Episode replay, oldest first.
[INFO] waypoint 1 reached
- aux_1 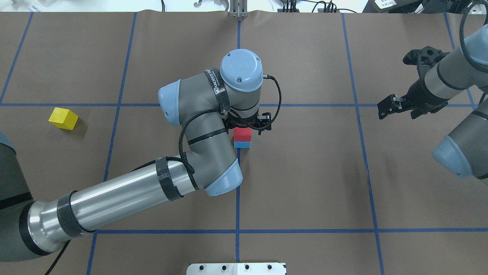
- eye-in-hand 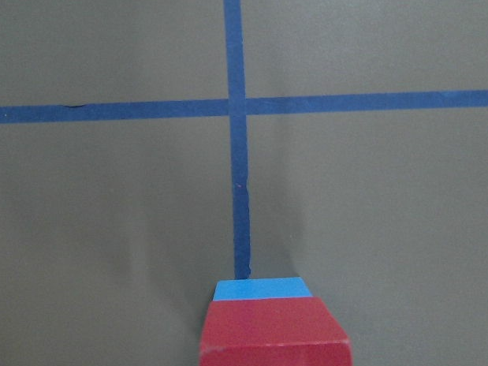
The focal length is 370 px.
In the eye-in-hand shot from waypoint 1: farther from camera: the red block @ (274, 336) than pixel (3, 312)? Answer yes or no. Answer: No.
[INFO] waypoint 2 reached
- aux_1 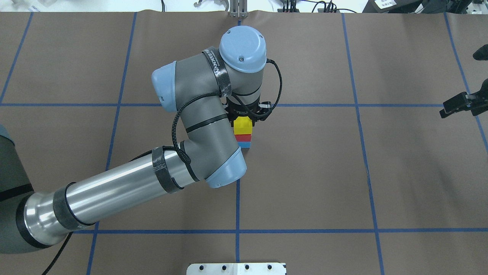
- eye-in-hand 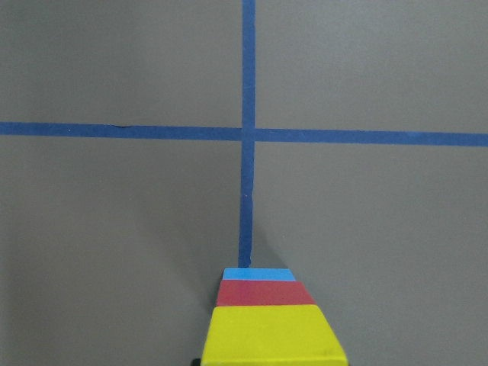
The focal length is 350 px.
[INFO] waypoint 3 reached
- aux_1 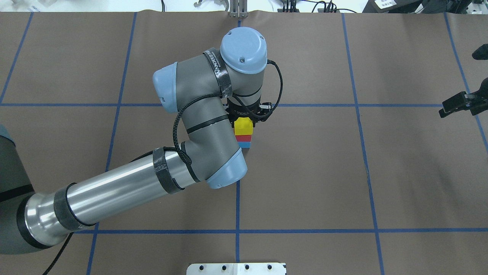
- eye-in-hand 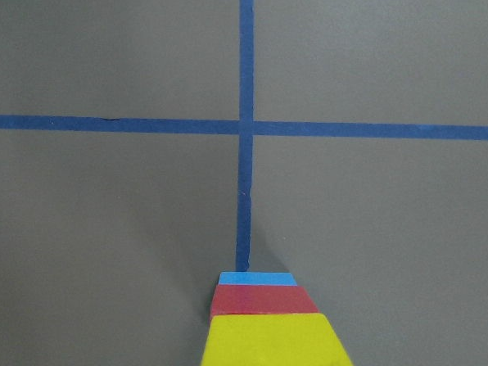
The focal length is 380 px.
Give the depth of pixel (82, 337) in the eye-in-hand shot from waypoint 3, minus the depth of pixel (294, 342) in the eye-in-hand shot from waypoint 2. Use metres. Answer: 0.126 m.
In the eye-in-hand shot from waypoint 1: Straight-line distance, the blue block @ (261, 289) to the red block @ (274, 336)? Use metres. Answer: 0.067 m.
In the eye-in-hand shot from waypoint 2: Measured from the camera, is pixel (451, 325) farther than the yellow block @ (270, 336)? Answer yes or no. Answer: Yes.
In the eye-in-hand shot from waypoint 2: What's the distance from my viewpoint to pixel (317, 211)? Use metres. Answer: 0.272 m.
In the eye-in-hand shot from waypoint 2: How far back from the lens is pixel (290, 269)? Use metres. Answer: 0.272 m.
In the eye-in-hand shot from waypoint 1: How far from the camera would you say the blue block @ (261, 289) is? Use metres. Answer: 0.197 m.
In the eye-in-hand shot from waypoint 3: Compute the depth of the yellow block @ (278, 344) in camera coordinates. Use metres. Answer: 0.146 m.
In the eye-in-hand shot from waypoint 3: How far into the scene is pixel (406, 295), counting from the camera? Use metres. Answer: 0.271 m.
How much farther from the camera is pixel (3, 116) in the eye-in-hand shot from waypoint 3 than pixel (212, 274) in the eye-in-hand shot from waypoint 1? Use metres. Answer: 0.051 m.
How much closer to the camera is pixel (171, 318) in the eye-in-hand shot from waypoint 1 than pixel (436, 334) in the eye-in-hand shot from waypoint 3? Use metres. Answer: 0.053 m.
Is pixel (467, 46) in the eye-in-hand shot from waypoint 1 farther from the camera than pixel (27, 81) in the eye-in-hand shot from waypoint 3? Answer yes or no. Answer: No.
